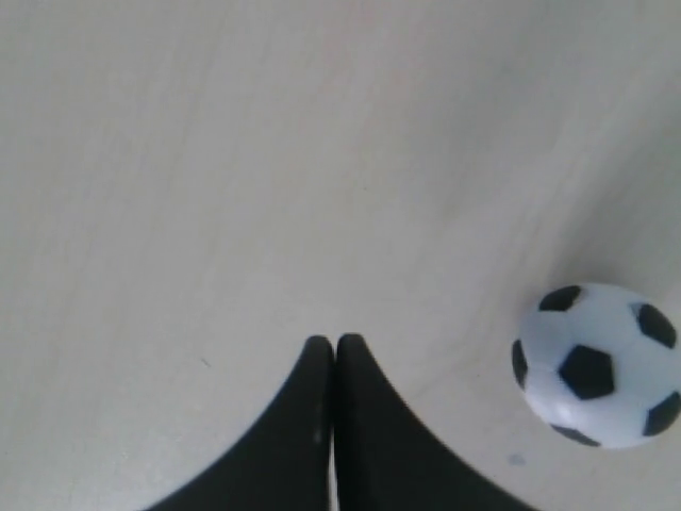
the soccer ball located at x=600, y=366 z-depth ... 103 mm
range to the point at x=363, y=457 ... 71 mm
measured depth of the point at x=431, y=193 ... 130 mm
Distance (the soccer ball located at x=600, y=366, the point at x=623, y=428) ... 13 mm
